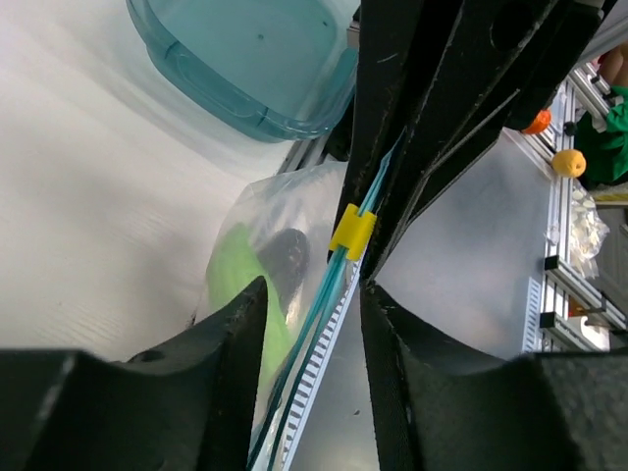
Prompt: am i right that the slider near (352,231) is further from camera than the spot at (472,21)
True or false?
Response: True.

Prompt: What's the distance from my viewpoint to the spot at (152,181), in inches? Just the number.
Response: 15.1

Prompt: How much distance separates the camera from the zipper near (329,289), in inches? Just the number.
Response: 4.7

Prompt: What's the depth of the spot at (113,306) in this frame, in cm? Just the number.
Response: 33.5

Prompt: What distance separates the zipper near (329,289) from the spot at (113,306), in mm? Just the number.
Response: 285

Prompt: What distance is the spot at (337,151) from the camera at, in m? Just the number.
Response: 0.516

